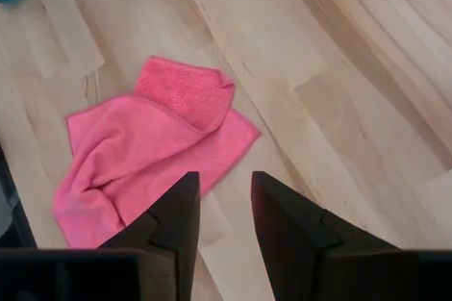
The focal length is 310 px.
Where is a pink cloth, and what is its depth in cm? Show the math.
Pixel: (163, 132)
Edge pixels: (59, 187), (232, 97)
Span in the image = √((232 − 59)² + (187 − 97)²) = 195 px
Actual span ≈ 24.2 cm
Distance = focal length × actual span / span in the image = 310 × 24.2 / 195 = 38.5 cm
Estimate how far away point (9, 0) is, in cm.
48.2
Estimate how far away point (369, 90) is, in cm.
33.6
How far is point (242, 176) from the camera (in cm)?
35.6
